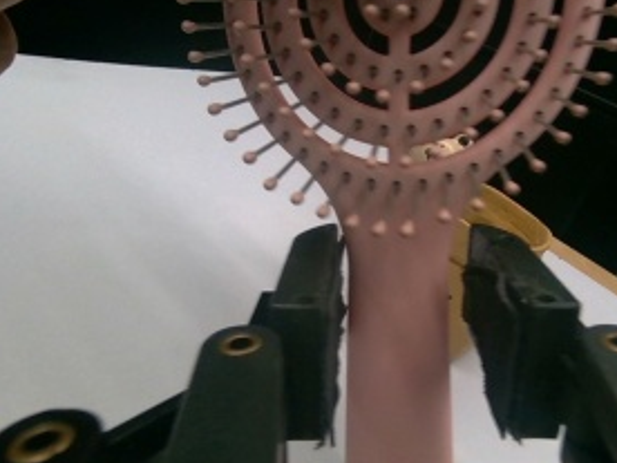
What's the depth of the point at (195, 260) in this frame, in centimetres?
roughly 26.9 cm
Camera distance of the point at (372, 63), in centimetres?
roughly 8.4 cm
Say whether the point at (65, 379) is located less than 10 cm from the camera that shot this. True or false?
false
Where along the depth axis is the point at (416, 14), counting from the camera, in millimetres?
roughly 80 mm
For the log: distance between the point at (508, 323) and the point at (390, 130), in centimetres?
roughly 3.9 cm
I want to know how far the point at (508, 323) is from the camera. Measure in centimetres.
roughly 7.3 cm
